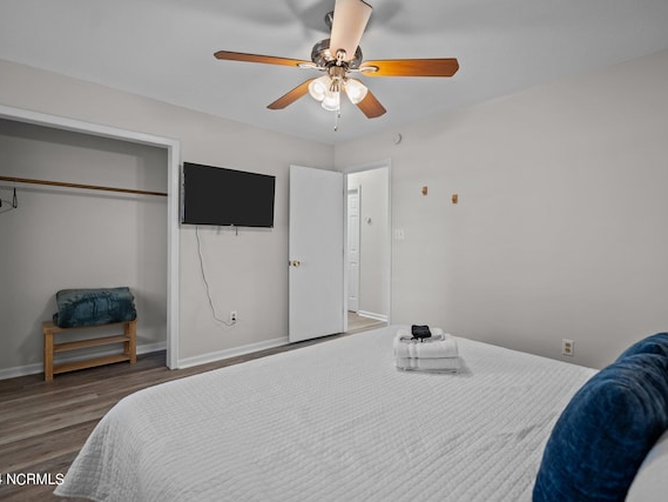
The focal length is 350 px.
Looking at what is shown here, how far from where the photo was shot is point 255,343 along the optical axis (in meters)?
3.87

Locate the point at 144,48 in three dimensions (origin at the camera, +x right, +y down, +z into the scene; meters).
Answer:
(-1.24, -1.33, 2.32)

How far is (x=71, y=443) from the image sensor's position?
210 cm

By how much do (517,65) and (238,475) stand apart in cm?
289

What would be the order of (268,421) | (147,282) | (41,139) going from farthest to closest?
(147,282) → (41,139) → (268,421)

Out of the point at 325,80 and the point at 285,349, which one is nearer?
the point at 325,80

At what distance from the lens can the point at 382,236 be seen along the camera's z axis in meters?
5.54

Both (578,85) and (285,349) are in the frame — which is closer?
(578,85)

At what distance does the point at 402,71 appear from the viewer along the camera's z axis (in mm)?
1962

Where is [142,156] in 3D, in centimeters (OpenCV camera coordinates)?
(-205, -100, 377)

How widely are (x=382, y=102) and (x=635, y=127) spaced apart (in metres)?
1.86

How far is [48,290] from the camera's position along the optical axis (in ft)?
10.8

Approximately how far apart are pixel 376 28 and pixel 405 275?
236 cm

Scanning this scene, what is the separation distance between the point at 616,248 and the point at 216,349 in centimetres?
351

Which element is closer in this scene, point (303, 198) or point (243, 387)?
point (243, 387)

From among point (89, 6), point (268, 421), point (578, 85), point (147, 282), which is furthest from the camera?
point (147, 282)

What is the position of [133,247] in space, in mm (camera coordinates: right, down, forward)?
(-2126, -37, 3734)

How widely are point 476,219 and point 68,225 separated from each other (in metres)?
3.81

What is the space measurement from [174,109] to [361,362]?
286 cm

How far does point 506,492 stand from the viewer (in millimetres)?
888

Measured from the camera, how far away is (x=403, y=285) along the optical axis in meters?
3.77

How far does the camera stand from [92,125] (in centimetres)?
282

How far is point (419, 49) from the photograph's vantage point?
2.27 m
